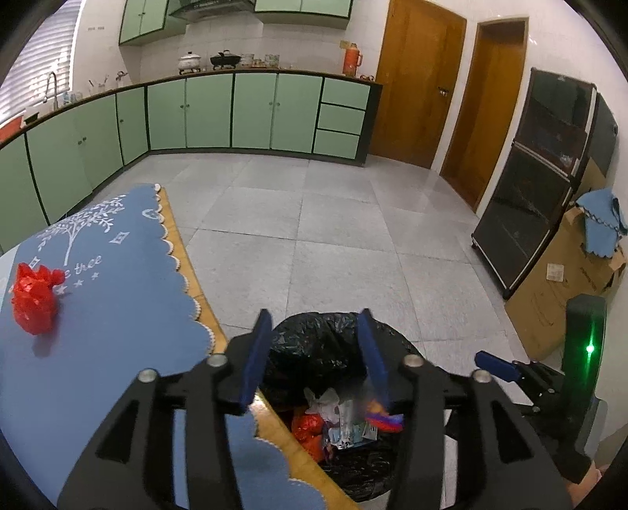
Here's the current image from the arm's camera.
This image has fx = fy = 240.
- d(the blue tablecloth at pixel (x=117, y=294), the black-lined trash bin at pixel (x=314, y=334)): 12.7 inches
- distance between point (x=253, y=252) and point (x=446, y=110): 100.5 inches
- larger camera distance the blue tablecloth at pixel (x=117, y=294) or the black-lined trash bin at pixel (x=314, y=334): the black-lined trash bin
- lens-to-point (x=408, y=313) distance: 34.1 inches
- distance from point (x=451, y=380) to point (x=380, y=445): 18.0 inches
- distance from camera to point (x=194, y=201): 49.9 inches
- point (x=253, y=252) depth value: 39.5 inches
